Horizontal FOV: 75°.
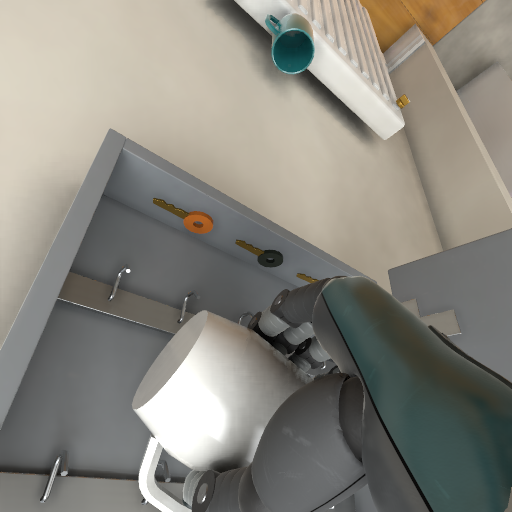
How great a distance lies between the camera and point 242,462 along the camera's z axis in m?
0.14

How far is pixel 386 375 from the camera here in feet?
0.27

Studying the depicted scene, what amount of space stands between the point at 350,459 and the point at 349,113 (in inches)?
32.34

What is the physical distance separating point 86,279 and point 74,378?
6.2 centimetres

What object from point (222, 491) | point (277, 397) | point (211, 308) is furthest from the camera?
point (211, 308)

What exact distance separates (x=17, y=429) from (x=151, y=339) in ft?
0.29

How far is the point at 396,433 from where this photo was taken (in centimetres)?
7.2

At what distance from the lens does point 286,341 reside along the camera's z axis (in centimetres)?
20.4

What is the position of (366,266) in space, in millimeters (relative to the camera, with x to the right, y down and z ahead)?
(172, 16, 522)

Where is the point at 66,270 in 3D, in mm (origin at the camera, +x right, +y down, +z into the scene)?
(-96, 7, 171)

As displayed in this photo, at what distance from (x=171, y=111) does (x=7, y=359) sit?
1.051 feet

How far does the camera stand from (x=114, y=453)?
7.74 inches

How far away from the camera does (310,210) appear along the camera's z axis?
0.49 metres

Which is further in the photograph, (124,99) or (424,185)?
(424,185)

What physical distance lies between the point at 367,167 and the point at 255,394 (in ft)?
2.16

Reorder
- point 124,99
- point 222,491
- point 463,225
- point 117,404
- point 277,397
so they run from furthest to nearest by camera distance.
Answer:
point 463,225
point 124,99
point 117,404
point 277,397
point 222,491

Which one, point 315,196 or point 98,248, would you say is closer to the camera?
point 98,248

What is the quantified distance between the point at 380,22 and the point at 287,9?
871 millimetres

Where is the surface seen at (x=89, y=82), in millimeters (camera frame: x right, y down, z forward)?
(-161, -168, 325)

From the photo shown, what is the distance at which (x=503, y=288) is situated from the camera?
270mm

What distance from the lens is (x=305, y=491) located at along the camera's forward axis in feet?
0.30

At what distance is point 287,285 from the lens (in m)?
0.36

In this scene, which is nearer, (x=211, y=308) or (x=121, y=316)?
(x=121, y=316)
